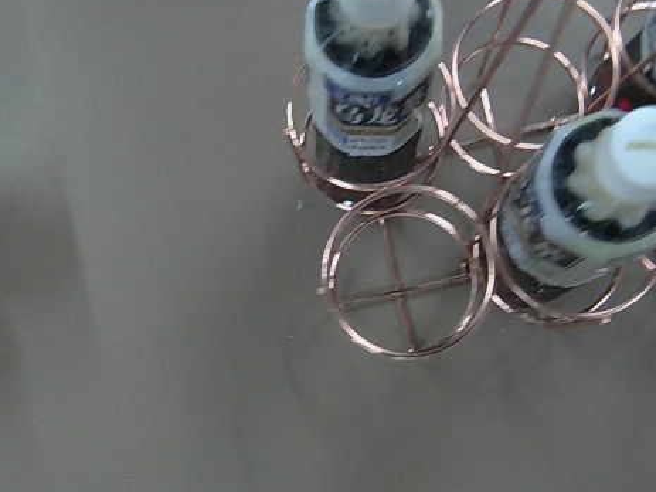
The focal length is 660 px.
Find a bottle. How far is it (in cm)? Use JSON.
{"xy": [374, 21], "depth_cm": 25.8}
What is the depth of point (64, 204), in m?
0.463
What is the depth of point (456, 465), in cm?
42.3
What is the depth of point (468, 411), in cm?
42.8
